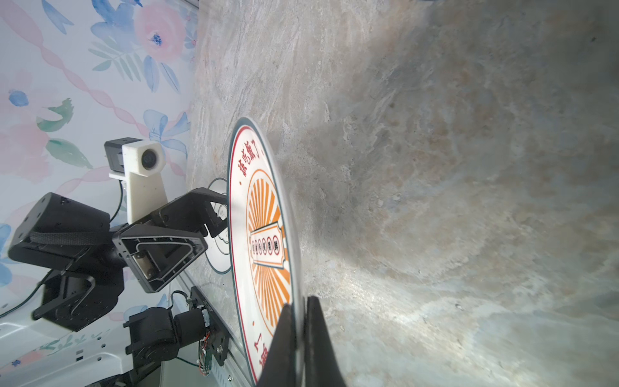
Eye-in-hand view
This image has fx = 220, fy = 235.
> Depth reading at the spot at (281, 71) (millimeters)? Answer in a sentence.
The camera sees the spot at (281, 71) at a depth of 335 mm.
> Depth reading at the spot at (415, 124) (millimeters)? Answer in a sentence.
The camera sees the spot at (415, 124) at a depth of 196 mm.
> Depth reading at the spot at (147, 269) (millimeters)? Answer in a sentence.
The camera sees the spot at (147, 269) at a depth of 213 mm.
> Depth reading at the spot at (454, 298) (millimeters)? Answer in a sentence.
The camera sees the spot at (454, 298) at a depth of 172 mm.
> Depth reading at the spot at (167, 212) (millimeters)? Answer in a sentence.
The camera sees the spot at (167, 212) at a depth of 252 mm.
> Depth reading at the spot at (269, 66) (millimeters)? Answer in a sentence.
The camera sees the spot at (269, 66) at a depth of 358 mm.
